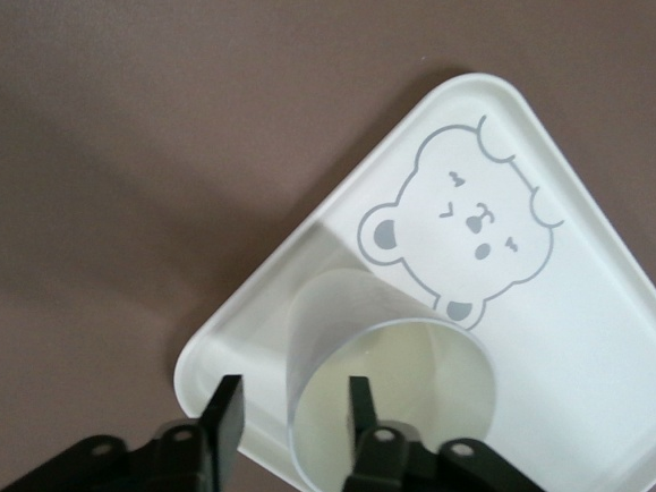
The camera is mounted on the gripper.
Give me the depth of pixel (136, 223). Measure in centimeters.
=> Roughly 19.7 centimeters.
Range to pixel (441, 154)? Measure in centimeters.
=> About 21.4 centimeters from the camera.
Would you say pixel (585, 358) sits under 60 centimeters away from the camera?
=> yes
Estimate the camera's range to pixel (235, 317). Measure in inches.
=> About 8.3 inches from the camera.
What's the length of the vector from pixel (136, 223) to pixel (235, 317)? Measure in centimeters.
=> About 6.3 centimeters, straight-line.
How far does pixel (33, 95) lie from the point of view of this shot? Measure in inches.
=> About 6.9 inches.
